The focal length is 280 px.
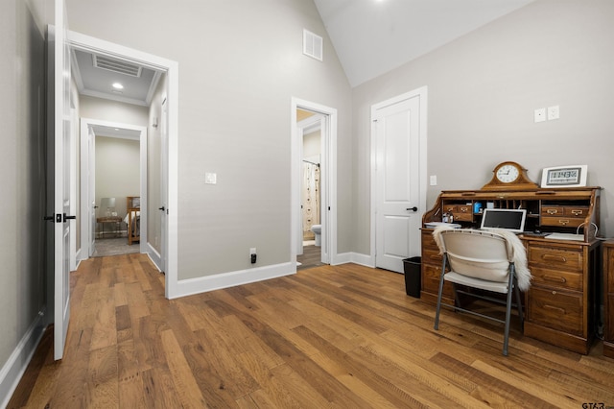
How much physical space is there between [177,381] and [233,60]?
3.12 metres

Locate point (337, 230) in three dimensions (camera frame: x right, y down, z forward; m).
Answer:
(0.46, 0.40, 4.24)

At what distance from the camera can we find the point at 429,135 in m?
3.45

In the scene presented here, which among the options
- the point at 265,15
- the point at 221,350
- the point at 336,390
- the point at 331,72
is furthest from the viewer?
the point at 331,72

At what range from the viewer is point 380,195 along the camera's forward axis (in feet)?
13.2

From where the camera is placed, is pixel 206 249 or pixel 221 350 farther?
pixel 206 249

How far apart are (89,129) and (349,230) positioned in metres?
4.82

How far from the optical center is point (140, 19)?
8.73ft

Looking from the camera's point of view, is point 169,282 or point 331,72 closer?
point 169,282

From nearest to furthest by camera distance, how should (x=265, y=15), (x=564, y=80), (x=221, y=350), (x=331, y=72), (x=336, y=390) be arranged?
(x=336, y=390)
(x=221, y=350)
(x=564, y=80)
(x=265, y=15)
(x=331, y=72)

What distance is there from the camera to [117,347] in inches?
74.5

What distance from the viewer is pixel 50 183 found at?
6.97 feet

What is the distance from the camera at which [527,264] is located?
6.72 ft

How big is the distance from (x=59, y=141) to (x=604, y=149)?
390cm

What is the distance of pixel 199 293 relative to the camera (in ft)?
9.68

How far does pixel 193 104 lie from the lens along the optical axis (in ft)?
9.66

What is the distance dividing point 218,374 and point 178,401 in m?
0.25

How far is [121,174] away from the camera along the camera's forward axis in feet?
24.0

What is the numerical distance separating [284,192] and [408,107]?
1.98 meters

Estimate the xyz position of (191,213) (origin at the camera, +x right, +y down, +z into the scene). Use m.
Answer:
(-1.22, 0.10, 2.94)

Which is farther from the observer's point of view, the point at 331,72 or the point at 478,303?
the point at 331,72

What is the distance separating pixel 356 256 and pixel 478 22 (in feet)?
10.7

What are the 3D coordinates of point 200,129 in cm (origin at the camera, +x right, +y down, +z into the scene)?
(-114, -80, 298)
